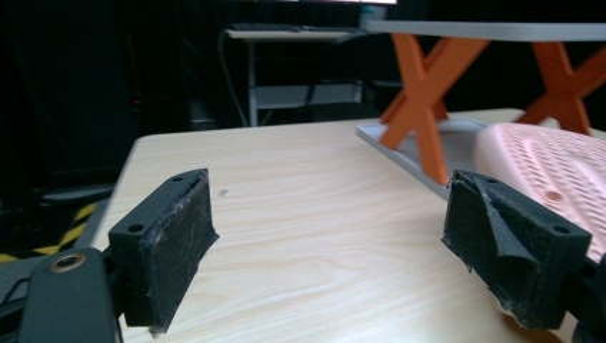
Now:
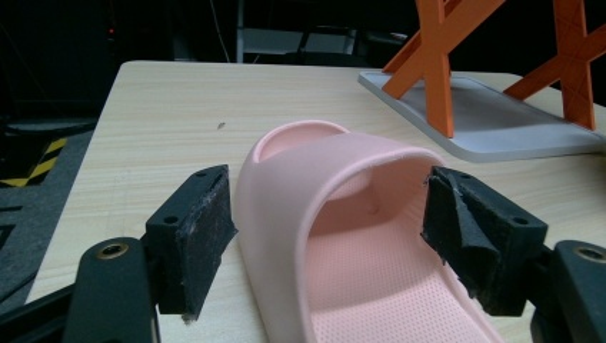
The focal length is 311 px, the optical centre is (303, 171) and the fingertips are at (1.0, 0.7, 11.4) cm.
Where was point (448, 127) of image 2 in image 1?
[440, 175]
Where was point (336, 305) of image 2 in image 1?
out of view
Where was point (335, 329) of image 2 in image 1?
out of view
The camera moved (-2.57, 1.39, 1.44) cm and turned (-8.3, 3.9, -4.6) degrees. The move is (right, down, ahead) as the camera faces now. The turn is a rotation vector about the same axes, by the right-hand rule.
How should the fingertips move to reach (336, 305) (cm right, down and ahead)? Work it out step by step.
Same point in image 1: out of view, so can't triangulate
Estimated depth ≈ 15.0 cm
Right of the camera = (x − centre x) × depth ÷ focal length = (336 − 303) × 15.0 ÷ 311 = 1.6 cm
Down from the camera = (y − centre y) × depth ÷ focal length = (305 − 171) × 15.0 ÷ 311 = 6.5 cm
From the fingertips = (right, down, depth) − fingertips = (1.6, 6.5, 15.0) − (1.0, 0.7, 11.4) = (0.6, 5.8, 3.6) cm
Between the fingers? no
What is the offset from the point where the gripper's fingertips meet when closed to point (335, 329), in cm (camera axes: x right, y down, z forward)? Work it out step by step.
Same point in image 1: out of view, so can't triangulate
Estimated depth ≈ 13.7 cm
Right of the camera = (x − centre x) × depth ÷ focal length = (335 − 303) × 13.7 ÷ 311 = 1.4 cm
Down from the camera = (y − centre y) × depth ÷ focal length = (329 − 171) × 13.7 ÷ 311 = 7.0 cm
From the fingertips = (right, down, depth) − fingertips = (1.4, 7.0, 13.7) − (1.0, 0.7, 11.4) = (0.4, 6.3, 2.3) cm
Between the fingers? no
